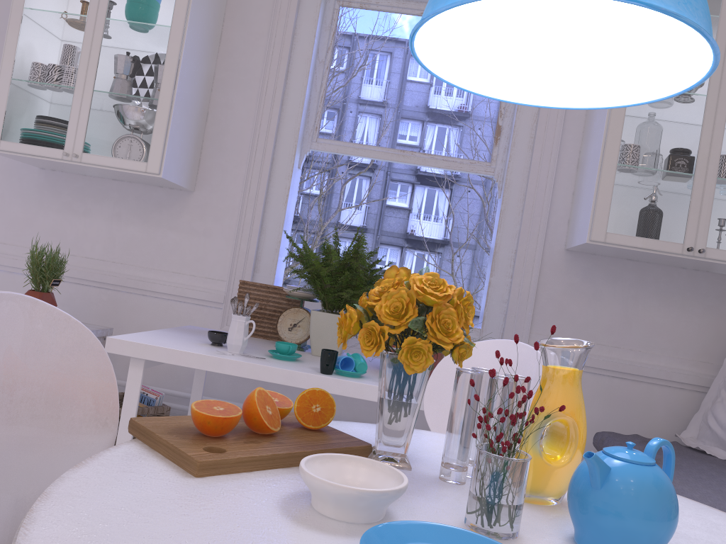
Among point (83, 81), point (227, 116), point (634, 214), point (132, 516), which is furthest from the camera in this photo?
point (227, 116)

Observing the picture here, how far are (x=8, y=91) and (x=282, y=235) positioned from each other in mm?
1359

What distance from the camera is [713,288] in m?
2.84

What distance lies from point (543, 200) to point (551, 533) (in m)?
2.24

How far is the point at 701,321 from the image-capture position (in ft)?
9.33

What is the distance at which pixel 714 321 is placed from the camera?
9.31 ft

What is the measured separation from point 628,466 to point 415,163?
2.44 metres

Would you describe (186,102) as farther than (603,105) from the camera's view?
Yes

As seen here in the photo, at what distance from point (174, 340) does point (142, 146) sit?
3.16 feet

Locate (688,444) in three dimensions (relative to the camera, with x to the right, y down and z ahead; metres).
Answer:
(1.34, 0.71, 2.59)

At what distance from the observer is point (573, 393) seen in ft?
3.31

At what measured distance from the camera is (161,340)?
7.14 ft

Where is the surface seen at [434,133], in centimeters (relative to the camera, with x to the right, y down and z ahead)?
(36, -69, 313)

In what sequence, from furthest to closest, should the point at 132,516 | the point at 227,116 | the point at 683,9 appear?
1. the point at 227,116
2. the point at 683,9
3. the point at 132,516

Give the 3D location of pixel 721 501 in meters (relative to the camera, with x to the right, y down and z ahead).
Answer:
(1.01, 0.65, 1.77)

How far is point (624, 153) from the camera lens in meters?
2.52

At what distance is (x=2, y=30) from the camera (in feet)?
10.5

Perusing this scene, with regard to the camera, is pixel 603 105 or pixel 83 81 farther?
pixel 83 81

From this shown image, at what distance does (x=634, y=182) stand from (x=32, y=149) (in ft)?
8.37

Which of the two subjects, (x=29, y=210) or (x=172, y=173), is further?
(x=29, y=210)

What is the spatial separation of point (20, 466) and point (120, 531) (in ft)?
0.97

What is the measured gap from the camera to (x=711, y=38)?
102 centimetres

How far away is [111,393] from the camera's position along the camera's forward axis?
1.00 m
